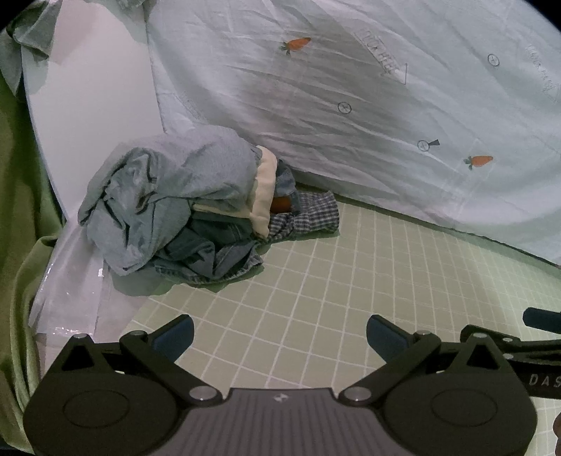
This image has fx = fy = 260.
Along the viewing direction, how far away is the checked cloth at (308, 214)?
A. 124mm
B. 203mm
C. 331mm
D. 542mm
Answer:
D.
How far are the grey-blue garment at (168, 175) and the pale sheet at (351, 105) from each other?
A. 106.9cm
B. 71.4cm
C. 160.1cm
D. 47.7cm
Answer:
D.
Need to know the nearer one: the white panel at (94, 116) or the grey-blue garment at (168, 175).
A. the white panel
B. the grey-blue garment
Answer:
B.
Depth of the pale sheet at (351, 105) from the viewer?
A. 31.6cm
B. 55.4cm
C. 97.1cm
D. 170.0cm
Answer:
B.
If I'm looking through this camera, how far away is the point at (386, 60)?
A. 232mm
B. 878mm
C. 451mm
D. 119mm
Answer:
C.
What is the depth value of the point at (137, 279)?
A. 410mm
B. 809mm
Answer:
A.
